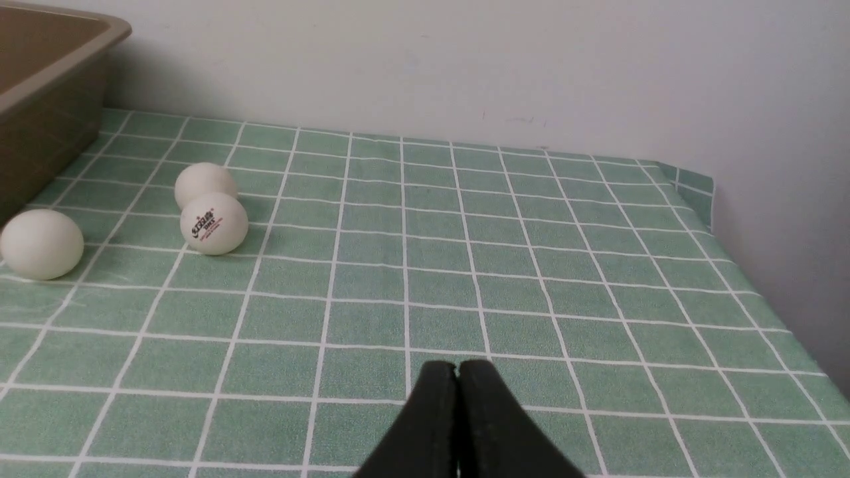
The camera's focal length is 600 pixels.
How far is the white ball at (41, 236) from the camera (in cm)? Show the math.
Actual size: about 3.9 cm
Endpoints: (41, 209), (41, 279)
Size in the image = 279 - 209 = 70 px
Depth = focal length * actual size / size in the image = 600 * 3.9 / 70 = 33.4 cm
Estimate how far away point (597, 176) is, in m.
0.558
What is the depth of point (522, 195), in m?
0.508
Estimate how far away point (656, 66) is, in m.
0.545
